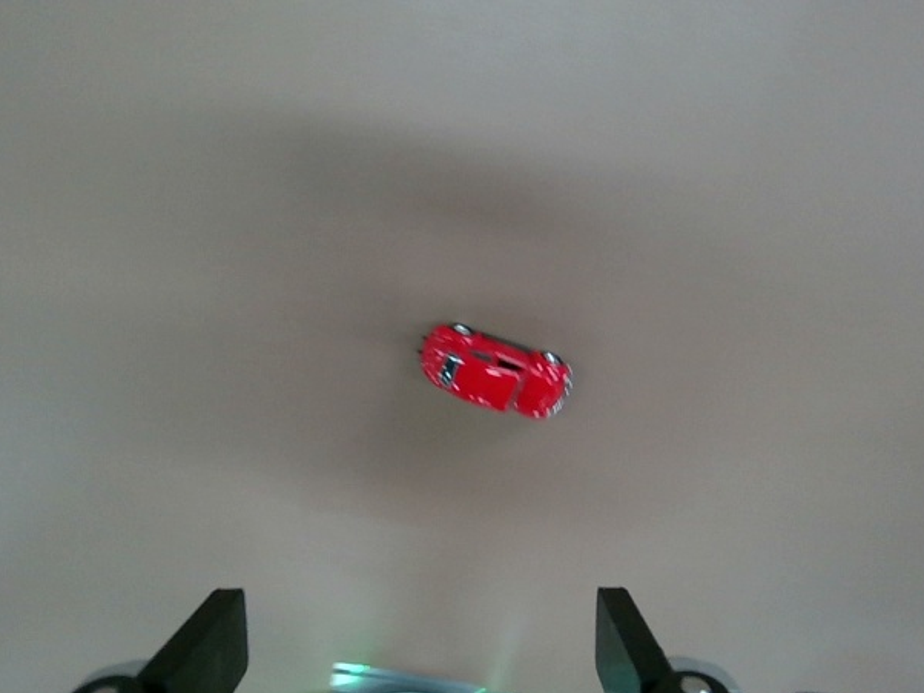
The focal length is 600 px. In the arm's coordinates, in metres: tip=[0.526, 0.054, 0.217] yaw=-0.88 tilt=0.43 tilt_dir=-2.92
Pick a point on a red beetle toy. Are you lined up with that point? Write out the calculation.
Red beetle toy: at (496, 371)
Spot straight below the gripper: (514, 319)
Offset right in the image ~ -0.008 m
Offset up in the image ~ -0.022 m
Image right, in the arm's axes = (cos(yaw), sin(yaw)) = (cos(-0.88), sin(-0.88)) = (0.637, -0.771)
Image up, in the arm's axes = (-sin(yaw), cos(yaw)) = (0.771, 0.637)
Move = offset right * image right + offset up * image up = -0.008 * (0.637, -0.771) + (-0.022) * (0.771, 0.637) = (-0.022, -0.008) m
Target = tip + move = (0.526, 0.054) + (-0.022, -0.008) = (0.504, 0.046) m
Distance to move = sqrt((-0.022)**2 + (-0.008)**2) = 0.023 m
Lined up (within 0.02 m)? 0.023 >= 0.02, so no
